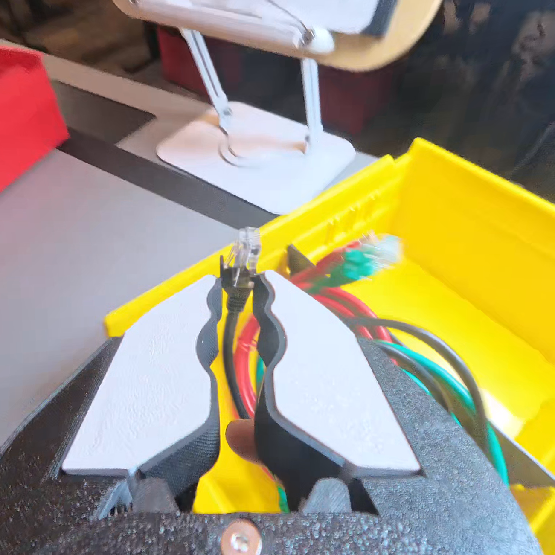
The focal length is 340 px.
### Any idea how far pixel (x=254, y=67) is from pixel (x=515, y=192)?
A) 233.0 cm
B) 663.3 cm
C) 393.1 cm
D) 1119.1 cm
A)

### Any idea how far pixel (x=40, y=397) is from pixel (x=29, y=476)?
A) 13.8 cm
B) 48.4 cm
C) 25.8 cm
C)

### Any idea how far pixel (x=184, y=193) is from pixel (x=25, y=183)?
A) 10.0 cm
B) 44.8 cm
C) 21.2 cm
C)

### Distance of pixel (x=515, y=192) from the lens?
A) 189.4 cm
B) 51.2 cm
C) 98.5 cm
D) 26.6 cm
D)

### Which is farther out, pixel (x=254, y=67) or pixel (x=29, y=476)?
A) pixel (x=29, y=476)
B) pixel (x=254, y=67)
B)

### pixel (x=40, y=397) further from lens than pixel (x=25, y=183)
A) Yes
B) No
B)

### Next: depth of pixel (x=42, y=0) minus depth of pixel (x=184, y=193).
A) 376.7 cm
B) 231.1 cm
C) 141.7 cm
B)

